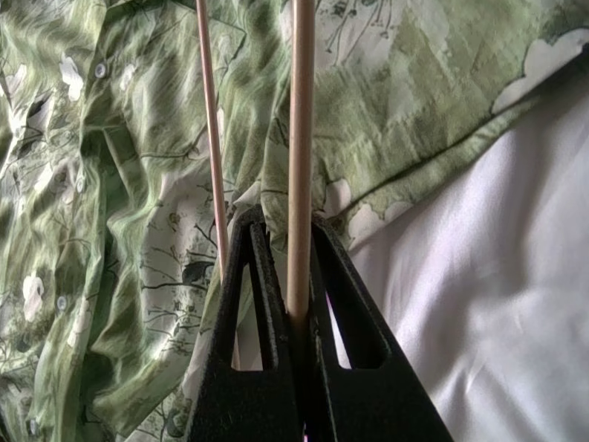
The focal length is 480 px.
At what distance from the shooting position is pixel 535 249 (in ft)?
0.663

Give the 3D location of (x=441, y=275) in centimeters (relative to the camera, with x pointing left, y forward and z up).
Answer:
(-6.6, 22.2, -2.5)

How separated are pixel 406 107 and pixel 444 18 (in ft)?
0.142

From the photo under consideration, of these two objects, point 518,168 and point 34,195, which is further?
point 34,195

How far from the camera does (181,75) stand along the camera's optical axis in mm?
351

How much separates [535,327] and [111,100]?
347 mm

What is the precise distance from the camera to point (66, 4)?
46.5 centimetres

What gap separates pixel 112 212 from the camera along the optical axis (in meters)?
0.357

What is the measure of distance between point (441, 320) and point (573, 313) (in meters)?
0.050

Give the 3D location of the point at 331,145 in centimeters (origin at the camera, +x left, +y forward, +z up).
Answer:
(-1.8, 25.6, 4.0)

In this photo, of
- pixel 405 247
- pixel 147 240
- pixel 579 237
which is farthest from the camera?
pixel 147 240

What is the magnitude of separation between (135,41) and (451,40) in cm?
25.8

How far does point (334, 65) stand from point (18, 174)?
0.355 metres

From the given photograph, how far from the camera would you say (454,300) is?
0.217 meters

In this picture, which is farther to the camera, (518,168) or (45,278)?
(45,278)

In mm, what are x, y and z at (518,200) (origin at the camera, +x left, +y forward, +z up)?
(-92, 208, 8)

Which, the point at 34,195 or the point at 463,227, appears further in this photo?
the point at 34,195

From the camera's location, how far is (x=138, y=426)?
1.021 ft

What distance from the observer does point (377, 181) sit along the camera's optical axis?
239 mm

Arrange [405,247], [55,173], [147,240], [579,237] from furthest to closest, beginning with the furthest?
[55,173] → [147,240] → [405,247] → [579,237]

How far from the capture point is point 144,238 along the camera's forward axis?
31.5 cm

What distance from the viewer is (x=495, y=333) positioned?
206 millimetres

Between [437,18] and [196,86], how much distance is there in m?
0.172
